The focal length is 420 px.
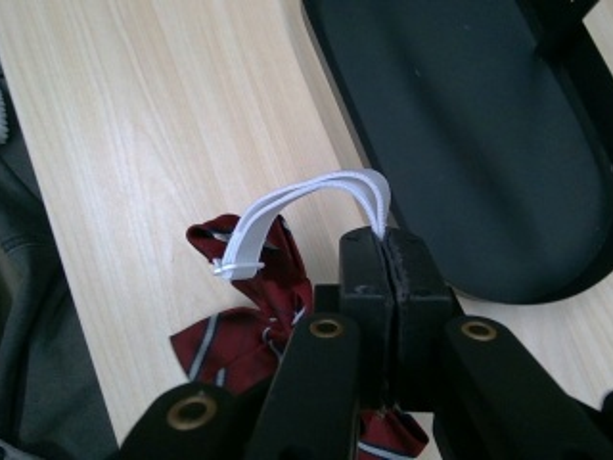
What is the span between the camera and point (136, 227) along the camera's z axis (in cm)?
26.8

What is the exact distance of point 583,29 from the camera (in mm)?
237

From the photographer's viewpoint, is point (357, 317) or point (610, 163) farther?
point (610, 163)

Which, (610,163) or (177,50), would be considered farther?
(177,50)

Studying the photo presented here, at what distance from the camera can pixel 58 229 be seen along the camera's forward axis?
27.1cm

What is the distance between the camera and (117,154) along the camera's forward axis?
278 mm

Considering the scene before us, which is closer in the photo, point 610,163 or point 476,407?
point 476,407

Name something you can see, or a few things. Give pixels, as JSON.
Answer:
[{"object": "bow tie", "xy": [248, 317]}]

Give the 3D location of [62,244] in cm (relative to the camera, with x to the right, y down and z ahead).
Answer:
(-15.1, 0.9, 27.0)

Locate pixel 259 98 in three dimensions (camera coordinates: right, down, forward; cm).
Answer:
(-3.1, -8.7, 27.9)

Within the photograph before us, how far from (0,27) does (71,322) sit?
22.3 cm

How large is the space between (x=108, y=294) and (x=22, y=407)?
0.519ft

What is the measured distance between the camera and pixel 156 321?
0.846ft

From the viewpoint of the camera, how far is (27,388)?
337 mm

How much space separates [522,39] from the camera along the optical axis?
0.272m

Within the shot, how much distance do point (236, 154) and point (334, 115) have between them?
2.69 inches

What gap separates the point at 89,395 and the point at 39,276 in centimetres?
10.6

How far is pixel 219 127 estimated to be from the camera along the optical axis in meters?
0.277
